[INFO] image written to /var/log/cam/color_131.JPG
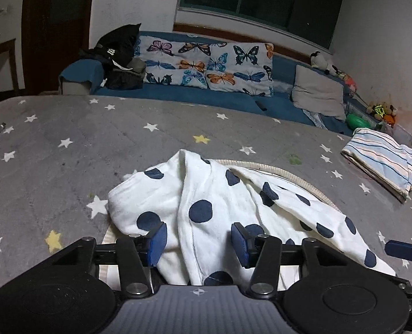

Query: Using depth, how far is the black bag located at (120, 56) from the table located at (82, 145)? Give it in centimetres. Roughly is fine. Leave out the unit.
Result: 127
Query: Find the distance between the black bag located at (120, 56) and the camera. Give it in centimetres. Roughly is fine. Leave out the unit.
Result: 124
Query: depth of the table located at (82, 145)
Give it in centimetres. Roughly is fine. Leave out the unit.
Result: 27
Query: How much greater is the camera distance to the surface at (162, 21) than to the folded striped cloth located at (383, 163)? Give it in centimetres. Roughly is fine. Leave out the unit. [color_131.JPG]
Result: 118
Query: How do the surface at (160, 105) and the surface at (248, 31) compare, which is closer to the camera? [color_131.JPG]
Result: surface at (160, 105)
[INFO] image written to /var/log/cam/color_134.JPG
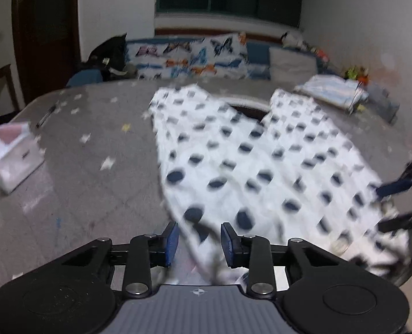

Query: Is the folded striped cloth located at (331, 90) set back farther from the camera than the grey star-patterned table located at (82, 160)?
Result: yes
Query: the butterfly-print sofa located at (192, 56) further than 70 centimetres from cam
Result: yes
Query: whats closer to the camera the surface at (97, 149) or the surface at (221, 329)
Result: surface at (221, 329)
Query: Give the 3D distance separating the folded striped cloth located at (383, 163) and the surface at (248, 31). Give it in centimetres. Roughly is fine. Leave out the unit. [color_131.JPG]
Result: 225
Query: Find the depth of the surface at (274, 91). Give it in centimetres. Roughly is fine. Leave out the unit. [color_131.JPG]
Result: 179
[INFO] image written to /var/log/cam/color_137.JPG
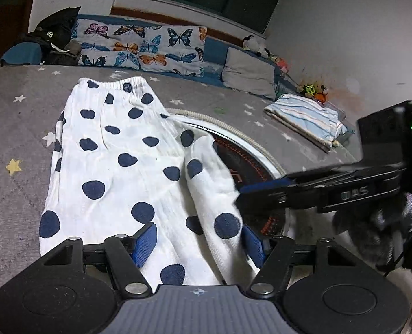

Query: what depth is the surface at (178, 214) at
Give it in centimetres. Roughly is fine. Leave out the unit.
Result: 18
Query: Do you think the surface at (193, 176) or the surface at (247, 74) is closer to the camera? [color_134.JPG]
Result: surface at (193, 176)
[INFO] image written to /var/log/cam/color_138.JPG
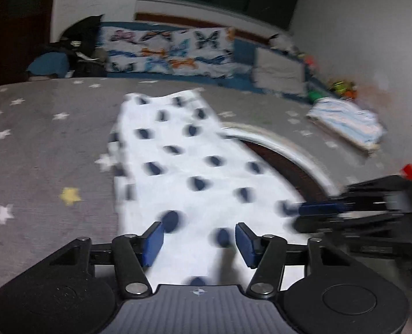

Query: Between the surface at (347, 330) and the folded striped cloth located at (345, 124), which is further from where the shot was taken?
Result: folded striped cloth located at (345, 124)
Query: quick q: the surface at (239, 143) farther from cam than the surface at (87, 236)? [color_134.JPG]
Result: yes
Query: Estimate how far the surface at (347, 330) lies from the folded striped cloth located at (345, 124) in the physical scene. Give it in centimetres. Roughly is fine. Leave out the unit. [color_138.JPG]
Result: 56
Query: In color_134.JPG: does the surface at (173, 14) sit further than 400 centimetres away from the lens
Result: no
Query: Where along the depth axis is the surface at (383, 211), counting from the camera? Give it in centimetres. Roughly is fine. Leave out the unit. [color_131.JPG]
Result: 29
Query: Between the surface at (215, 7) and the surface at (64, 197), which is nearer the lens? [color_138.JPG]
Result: surface at (64, 197)
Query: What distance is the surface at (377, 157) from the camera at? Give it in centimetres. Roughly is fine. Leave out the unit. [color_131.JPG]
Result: 38
